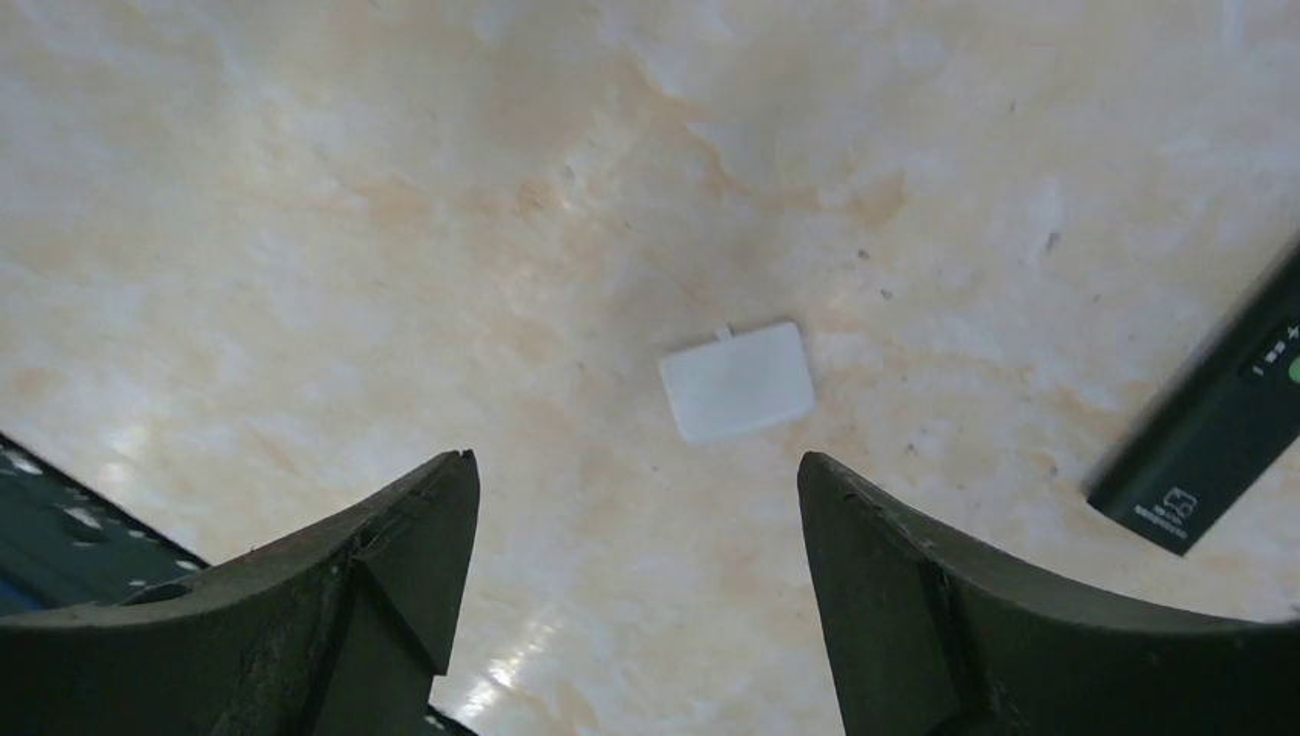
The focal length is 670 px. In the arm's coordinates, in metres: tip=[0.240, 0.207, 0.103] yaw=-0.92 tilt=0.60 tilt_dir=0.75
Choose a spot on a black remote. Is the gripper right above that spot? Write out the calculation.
Black remote: pixel (1221, 430)
Going straight down, the gripper lands at: (652, 362)
Gap right in the picture ≈ 0.189 m
Gap up in the picture ≈ -0.014 m
Picture right, in the arm's axes = (cos(yaw), sin(yaw)) = (cos(-0.92), sin(-0.92)) = (0.606, -0.796)
Picture up, in the arm's axes = (-sin(yaw), cos(yaw)) = (0.796, 0.606)
Move = gap right × picture right + gap up × picture up = 0.189 × (0.606, -0.796) + (-0.014) × (0.796, 0.606) = (0.103, -0.159) m
Goal = tip + move = (0.240, 0.207) + (0.103, -0.159) = (0.343, 0.048) m
Distance to move = √(0.103² + (-0.159)²) = 0.189 m
Lined up (within 0.02 m)? 0.189 ≥ 0.02, so no
